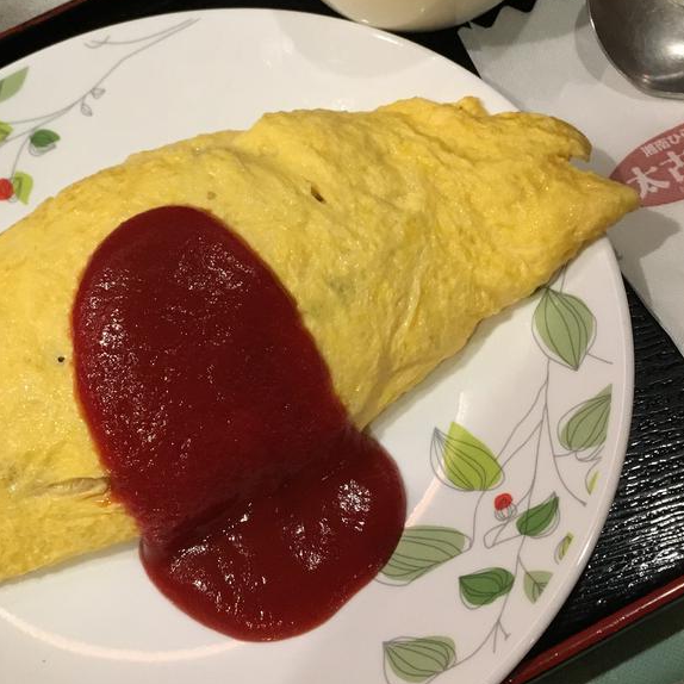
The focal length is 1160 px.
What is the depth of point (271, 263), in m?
0.31
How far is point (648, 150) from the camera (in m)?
0.35
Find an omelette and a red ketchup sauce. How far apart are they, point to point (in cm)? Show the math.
Omelette: at (306, 213), depth ≈ 31.7 cm
Red ketchup sauce: at (228, 431), depth ≈ 29.7 cm
Difference in the image plane ≈ 6.0 cm
Depth difference = 31.7 − 29.7 = 2.0 cm
Straight-line distance = √(difference in the image plane² + depth difference²) = √(6.0² + 2.0²) = 6.3 cm
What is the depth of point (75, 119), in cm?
37.7
